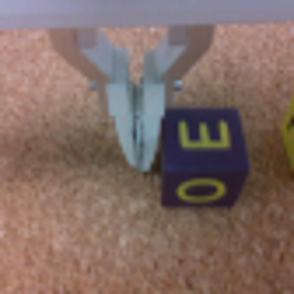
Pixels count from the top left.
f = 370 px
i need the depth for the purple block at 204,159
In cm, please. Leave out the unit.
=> 15.3
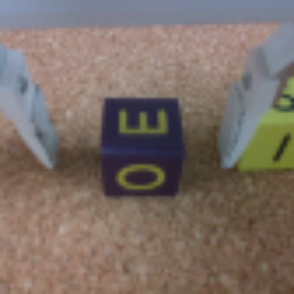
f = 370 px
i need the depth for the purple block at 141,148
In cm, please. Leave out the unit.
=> 15.5
